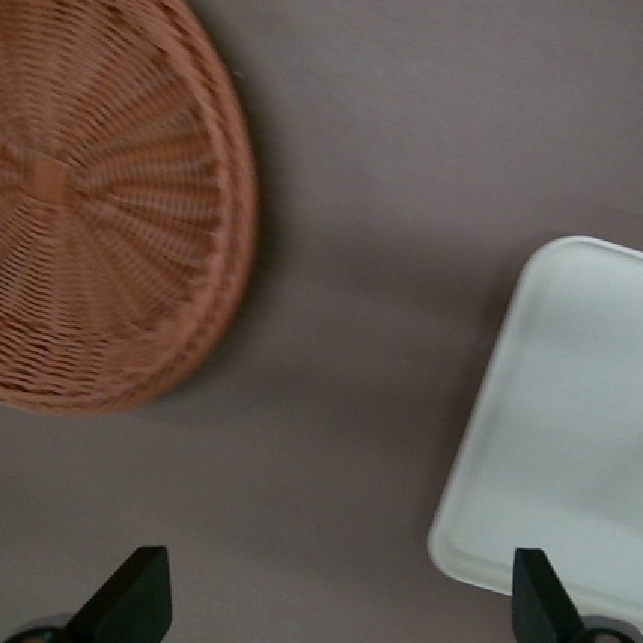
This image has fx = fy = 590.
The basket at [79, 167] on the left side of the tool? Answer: Yes
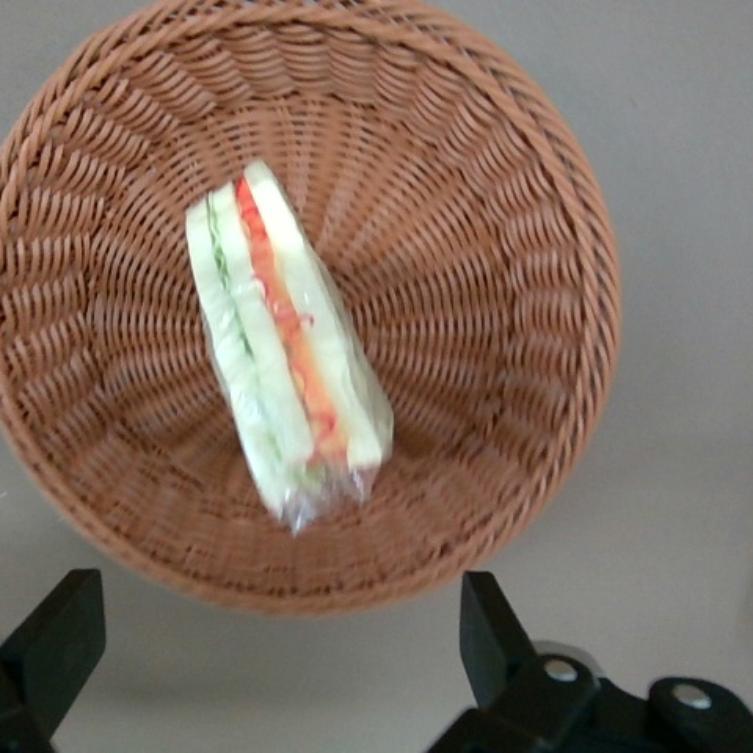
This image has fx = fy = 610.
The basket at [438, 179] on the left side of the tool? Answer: No
